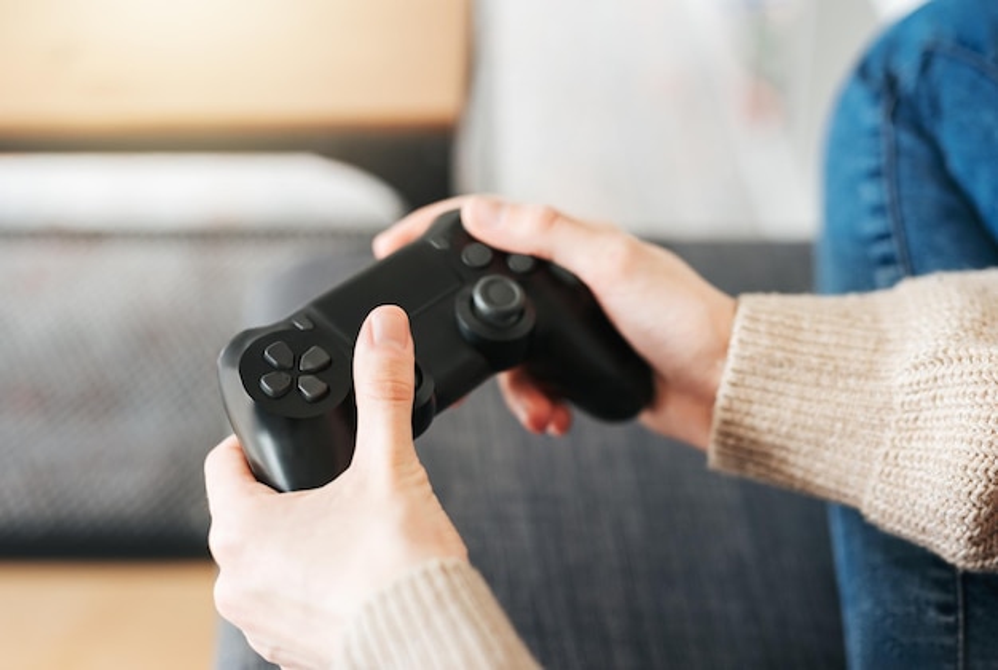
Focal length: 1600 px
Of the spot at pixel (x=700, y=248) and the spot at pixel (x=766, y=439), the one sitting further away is the spot at pixel (x=700, y=248).
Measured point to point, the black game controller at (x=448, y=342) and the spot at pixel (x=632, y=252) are 8 cm apart.
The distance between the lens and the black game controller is 56 cm.
